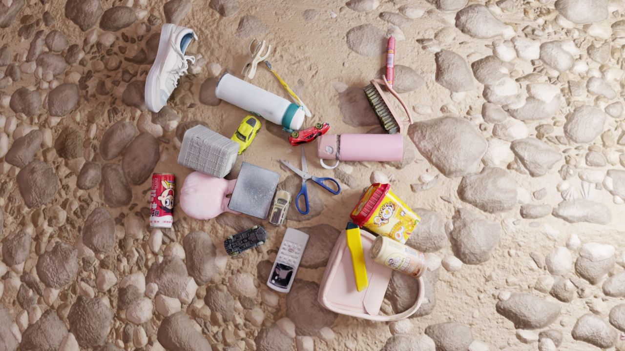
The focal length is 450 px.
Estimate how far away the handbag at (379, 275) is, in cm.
101.6
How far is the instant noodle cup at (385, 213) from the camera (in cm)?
101.9
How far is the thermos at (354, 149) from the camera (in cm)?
106.8
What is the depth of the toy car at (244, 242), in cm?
107.0
